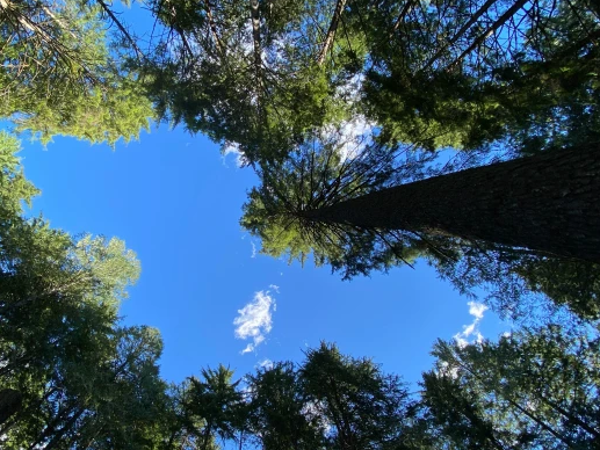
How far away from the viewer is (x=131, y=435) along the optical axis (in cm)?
899

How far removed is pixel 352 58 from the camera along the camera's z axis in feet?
26.2

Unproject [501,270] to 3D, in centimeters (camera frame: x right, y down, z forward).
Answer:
(511, 126, 935)

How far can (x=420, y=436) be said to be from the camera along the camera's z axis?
29.4ft

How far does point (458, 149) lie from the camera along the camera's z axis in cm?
972

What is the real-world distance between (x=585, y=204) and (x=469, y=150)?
19.1ft

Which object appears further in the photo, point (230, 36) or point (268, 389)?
point (268, 389)

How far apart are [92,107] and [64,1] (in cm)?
233

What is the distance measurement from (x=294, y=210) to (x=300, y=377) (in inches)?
239

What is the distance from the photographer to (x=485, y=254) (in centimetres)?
925

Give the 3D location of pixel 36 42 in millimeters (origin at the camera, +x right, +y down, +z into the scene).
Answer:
(-5726, -3936, 6745)

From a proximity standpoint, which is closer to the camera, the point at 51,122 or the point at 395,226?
the point at 395,226

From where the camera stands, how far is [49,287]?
10758 millimetres

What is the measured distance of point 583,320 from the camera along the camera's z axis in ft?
31.2

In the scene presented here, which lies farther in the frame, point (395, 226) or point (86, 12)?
point (86, 12)

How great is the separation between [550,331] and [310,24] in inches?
432

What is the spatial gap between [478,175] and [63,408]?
44.6 ft

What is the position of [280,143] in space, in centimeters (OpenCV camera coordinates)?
(-62, -214, 906)

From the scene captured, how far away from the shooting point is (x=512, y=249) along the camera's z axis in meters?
8.90

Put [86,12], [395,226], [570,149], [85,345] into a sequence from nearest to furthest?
1. [570,149]
2. [395,226]
3. [86,12]
4. [85,345]

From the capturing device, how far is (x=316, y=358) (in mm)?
11751

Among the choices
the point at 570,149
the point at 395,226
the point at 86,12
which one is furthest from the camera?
the point at 86,12

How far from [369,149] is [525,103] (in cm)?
303
